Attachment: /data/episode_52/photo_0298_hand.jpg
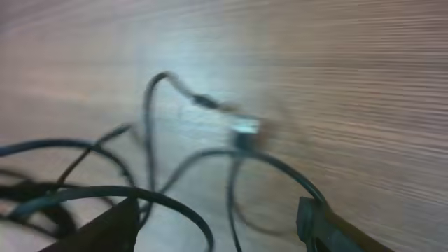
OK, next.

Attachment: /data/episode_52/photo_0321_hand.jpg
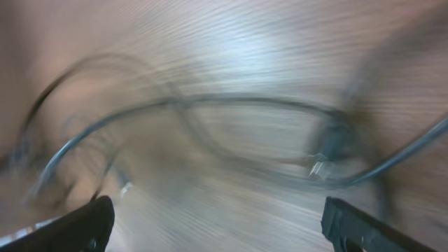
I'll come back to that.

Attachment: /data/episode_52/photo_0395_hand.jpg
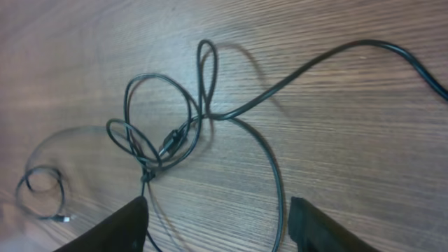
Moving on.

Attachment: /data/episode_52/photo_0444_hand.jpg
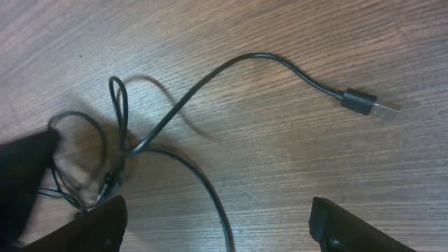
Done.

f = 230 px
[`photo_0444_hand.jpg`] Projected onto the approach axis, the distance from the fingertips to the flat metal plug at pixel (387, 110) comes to 6 cm.
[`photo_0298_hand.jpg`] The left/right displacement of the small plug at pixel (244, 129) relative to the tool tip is 2 cm right.
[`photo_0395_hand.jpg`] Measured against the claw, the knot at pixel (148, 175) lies left.
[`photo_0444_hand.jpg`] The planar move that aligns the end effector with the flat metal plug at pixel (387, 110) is 10 cm right and 2 cm up.
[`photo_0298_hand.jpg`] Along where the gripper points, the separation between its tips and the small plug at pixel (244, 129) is 10 cm.
